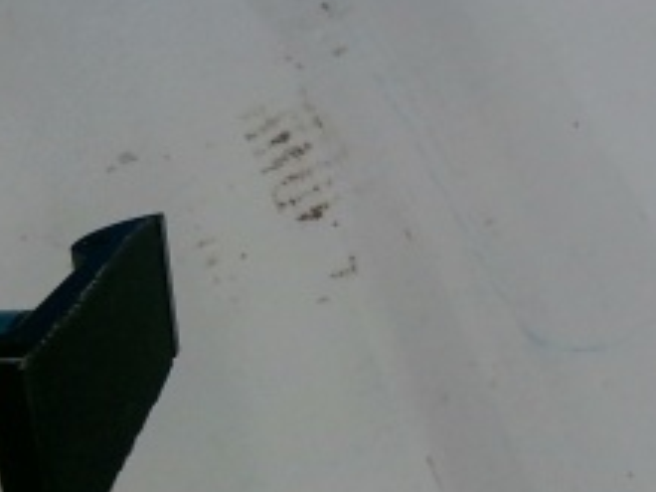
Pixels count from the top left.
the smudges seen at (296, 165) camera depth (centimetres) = 33.0
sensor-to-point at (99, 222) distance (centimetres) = 33.0
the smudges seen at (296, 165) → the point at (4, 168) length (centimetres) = 15.4
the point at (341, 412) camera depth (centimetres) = 29.1
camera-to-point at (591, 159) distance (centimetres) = 31.7
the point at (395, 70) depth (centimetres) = 34.3
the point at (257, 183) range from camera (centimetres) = 32.9
